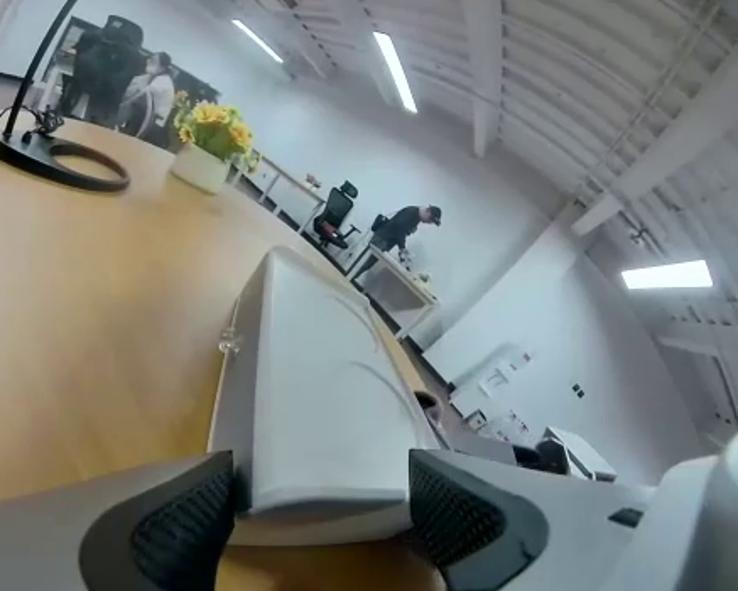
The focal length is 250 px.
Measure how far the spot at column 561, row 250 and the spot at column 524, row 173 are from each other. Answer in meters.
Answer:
1.149
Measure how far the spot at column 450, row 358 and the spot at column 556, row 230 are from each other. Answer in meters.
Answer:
2.210
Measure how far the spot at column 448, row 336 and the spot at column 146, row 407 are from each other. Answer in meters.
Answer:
3.609
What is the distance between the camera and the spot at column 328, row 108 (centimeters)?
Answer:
406.2
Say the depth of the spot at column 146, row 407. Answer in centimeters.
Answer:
10.7
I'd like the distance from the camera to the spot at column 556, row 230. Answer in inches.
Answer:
119.1
